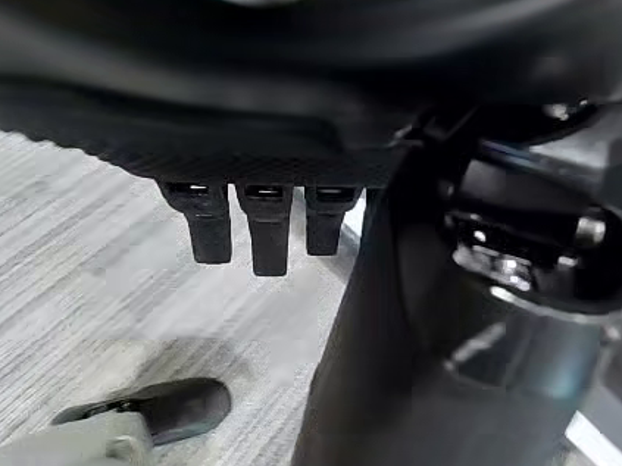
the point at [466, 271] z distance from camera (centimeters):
6
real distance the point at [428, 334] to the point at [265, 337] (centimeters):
62
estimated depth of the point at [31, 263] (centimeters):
62
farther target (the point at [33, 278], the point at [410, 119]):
point at [33, 278]
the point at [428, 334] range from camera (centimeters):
7
